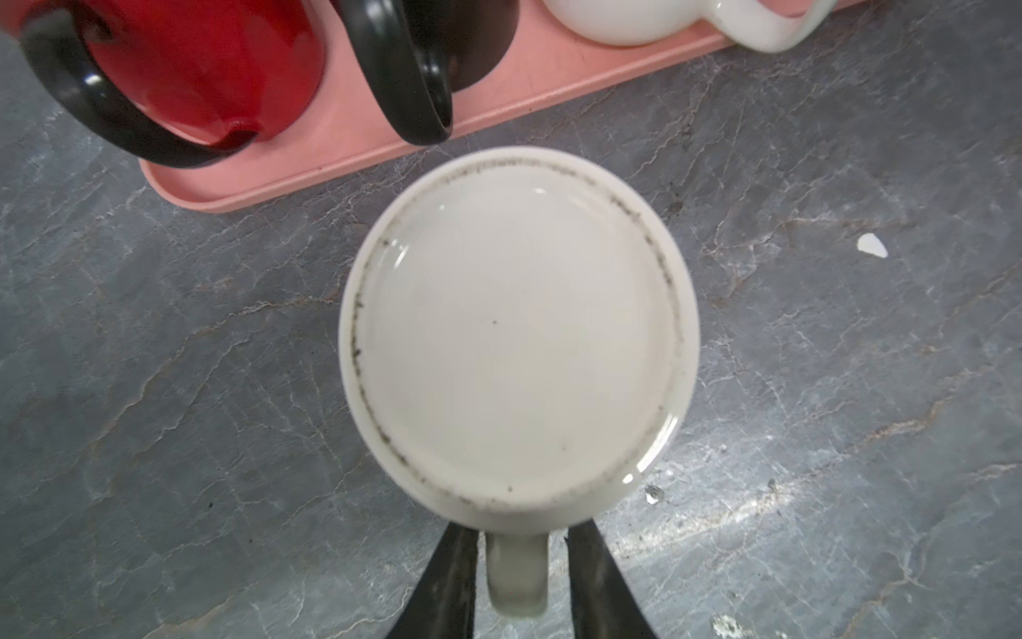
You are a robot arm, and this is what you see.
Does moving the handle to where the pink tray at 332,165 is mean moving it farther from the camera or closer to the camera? farther
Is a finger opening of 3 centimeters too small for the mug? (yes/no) yes
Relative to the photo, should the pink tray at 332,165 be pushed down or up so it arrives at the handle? down
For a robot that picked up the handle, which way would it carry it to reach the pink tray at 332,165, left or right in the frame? left
